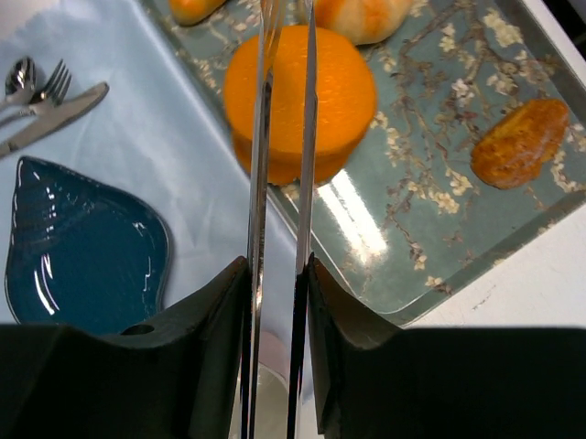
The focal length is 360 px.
1. If the camera panned right, would the thin metal knife at (76, 107)'s distance from the centre of the view grow?
yes
2. Is the thin metal knife at (76, 107)'s pixel column index in the image lower than the bread at (526, 139)'s?
yes
3. Panning which way, right or left, would bring the bread at (526, 139) through the centre of the view before it exits?
right
